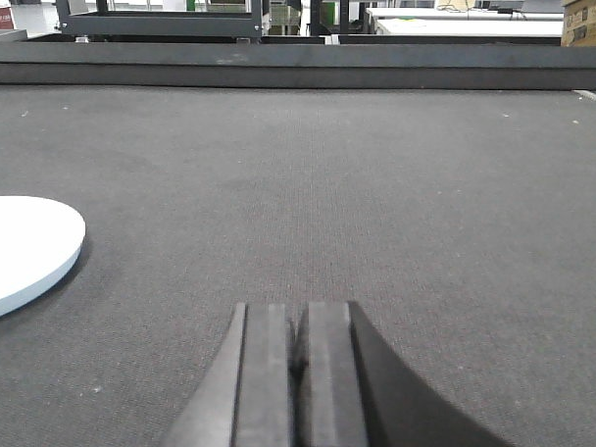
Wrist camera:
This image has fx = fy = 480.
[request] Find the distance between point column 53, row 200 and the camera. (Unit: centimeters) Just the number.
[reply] 46.9
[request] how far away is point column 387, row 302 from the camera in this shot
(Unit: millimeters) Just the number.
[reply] 364
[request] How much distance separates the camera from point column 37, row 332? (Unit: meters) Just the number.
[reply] 0.331
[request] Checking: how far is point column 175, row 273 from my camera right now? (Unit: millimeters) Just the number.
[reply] 396
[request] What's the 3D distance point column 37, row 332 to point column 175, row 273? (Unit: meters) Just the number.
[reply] 0.105
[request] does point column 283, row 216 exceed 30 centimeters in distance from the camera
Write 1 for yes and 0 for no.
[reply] 1
